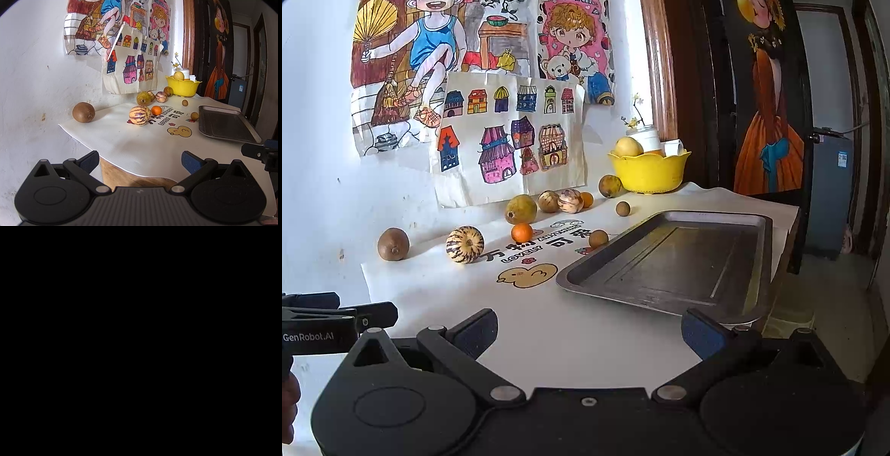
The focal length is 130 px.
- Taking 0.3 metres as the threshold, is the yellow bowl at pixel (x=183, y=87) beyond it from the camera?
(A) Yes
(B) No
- (A)
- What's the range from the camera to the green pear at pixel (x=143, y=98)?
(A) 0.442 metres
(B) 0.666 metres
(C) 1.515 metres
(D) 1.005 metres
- (A)
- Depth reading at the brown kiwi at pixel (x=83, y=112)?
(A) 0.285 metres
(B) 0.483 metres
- (A)
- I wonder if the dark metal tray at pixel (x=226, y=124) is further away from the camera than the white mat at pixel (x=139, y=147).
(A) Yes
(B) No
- (A)
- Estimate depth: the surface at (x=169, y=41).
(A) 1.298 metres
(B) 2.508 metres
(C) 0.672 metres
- (C)
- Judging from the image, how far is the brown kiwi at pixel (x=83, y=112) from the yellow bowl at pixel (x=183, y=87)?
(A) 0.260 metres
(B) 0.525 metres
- (B)
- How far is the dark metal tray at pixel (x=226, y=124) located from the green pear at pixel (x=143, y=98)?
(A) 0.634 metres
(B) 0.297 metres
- (B)
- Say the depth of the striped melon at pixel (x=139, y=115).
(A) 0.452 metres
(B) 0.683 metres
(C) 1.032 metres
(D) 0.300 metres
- (D)
